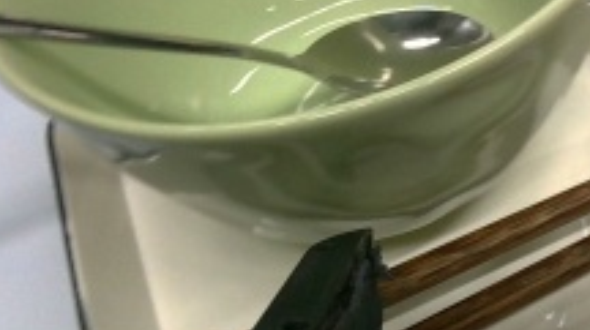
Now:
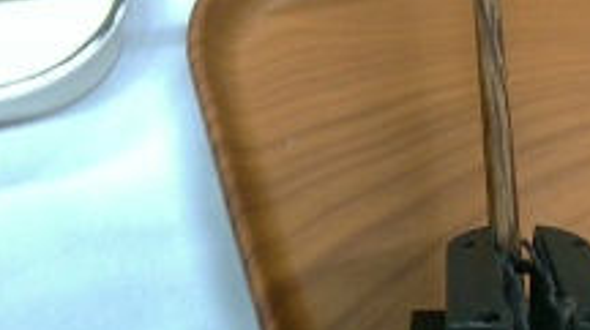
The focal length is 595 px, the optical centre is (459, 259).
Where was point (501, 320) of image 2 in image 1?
on the gripper
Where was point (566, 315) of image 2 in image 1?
on the gripper
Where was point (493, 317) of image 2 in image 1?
on the gripper
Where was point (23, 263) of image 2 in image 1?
out of view
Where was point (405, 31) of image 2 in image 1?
out of view
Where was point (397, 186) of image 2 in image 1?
out of view
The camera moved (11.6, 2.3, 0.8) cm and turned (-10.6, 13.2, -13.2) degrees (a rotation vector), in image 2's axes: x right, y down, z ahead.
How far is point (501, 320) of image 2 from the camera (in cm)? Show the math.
Same point in image 1: it moves with the camera, so can't triangulate
Estimated depth ≈ 8.0 cm
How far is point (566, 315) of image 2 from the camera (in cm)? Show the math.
Same point in image 1: it moves with the camera, so can't triangulate
Estimated depth ≈ 8.1 cm
